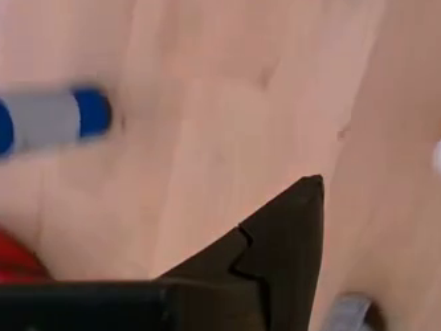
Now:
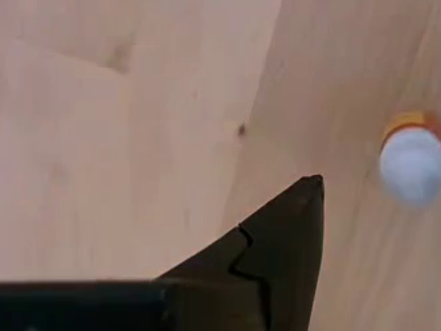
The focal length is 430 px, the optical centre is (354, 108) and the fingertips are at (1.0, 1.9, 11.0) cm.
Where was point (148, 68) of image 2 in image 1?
[282, 88]
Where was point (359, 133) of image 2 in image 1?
[424, 137]
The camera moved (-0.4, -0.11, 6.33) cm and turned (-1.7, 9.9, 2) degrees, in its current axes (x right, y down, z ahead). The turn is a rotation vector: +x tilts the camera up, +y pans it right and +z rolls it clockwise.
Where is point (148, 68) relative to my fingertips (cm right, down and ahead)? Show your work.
In image 1: (282, 88)
Lens distortion: small
Without the rotation = (282, 88) rotated by (1.7, -9.9, -2) degrees = (201, 78)
Parallax in x = 201 − 148 = 53 px
Pixels from centre = 201 − 354 = -153 px
Depth = (focal length × move right − pixels from centre × move ahead) / parallax = (430 × (-0.4) − (-153) × 6.33) / 53 = (-172 − (-968.49)) / 53 = 796.49 / 53 = 15.0 cm
Right of the camera = (x − centre x) × depth / focal length = (148 − 354) × 15.0 / 430 = -7.2 cm
Down from the camera = (y − centre y) × depth / focal length = (68 − 108) × 15.0 / 430 = -1.4 cm
From the fingertips = (right, down, depth) − fingertips = (-7.2, -1.4, 15.0) − (1.0, 1.9, 11.0) = (-8.2, -3.3, 4.0) cm
Is that point where the fingertips would close? no
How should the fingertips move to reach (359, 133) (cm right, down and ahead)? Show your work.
In image 1: (424, 137)
Lens distortion: small
Without the rotation = (424, 137) rotated by (1.7, -9.9, -2) degrees = (350, 123)
Parallax in y = 123 − 133 = -10 px
Pixels from centre = 123 − 108 = 15 px
Depth = (focal length × move down − pixels from centre × move ahead) / parallax = (430 × (-0.11) − 15 × 6.33) / (-10) = (-47.3 − 94.95) / (-10) = -142.25 / (-10) = 14.2 cm
Right of the camera = (x − centre x) × depth / focal length = (359 − 354) × 14.2 / 430 = 0.2 cm
Down from the camera = (y − centre y) × depth / focal length = (133 − 108) × 14.2 / 430 = 0.8 cm
From the fingertips = (right, down, depth) − fingertips = (0.2, 0.8, 14.2) − (1.0, 1.9, 11.0) = (-0.8, -1.1, 3.2) cm
Is that point where the fingertips would close? no
